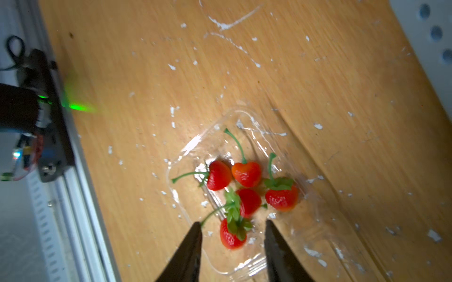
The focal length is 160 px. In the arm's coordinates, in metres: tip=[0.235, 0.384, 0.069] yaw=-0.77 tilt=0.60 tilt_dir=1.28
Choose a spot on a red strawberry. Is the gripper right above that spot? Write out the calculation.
Red strawberry: at (250, 198)
Going straight down, the gripper lands at: (244, 203)
Error right in the image ≈ 0.005 m
Error up in the image ≈ 0.005 m
Image right, in the arm's axes = (cos(yaw), sin(yaw)) = (cos(-0.77), sin(-0.77)) = (0.718, -0.696)
Image up, in the arm's axes = (-sin(yaw), cos(yaw)) = (0.696, 0.718)
Move = error right × image right + error up × image up = 0.005 × (0.718, -0.696) + 0.005 × (0.696, 0.718) = (0.007, 0.000) m
Goal = tip + move = (0.235, 0.384) + (0.007, 0.000) = (0.242, 0.384) m
Length of the move = √(0.007² + 0.000²) = 0.007 m
Lined up (within 0.02 m)? 0.007 < 0.02, so yes
